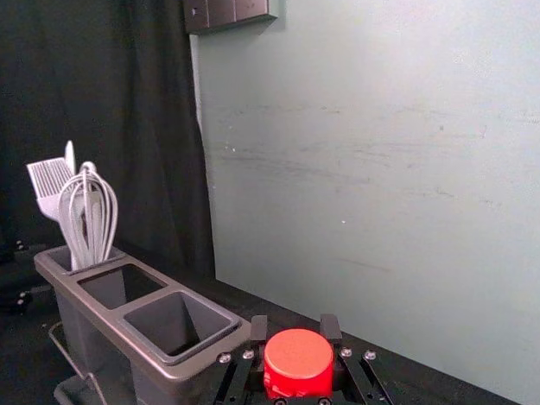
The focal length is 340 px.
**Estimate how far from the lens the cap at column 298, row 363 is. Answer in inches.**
approx. 4.8 inches

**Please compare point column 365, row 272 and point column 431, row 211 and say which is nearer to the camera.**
point column 431, row 211

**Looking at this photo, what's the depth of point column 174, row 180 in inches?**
approx. 37.9 inches

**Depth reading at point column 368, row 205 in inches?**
approx. 27.9 inches

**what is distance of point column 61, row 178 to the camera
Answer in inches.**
approx. 11.6 inches

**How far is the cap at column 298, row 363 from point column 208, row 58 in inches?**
approx. 35.2 inches

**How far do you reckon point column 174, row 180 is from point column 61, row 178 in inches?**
approx. 26.5 inches

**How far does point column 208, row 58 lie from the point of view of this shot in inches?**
approx. 34.8 inches

